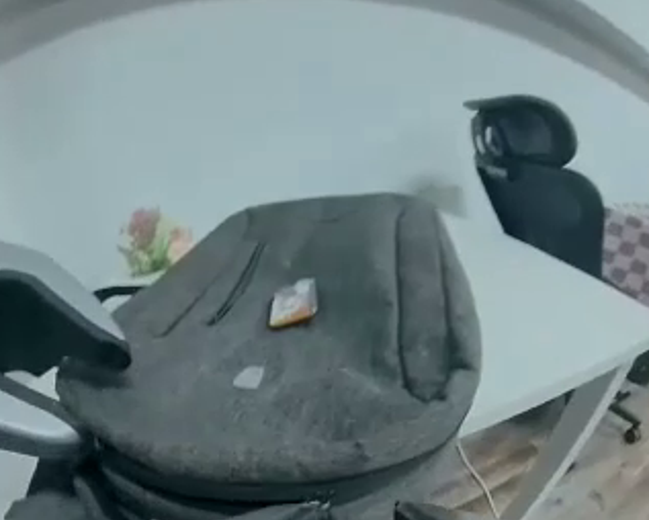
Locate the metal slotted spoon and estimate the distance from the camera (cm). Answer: not in frame
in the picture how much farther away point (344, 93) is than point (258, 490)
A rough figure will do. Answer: 73 centimetres
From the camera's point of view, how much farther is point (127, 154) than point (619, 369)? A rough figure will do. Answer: 41 centimetres
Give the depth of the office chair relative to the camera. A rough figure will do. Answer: 57 centimetres
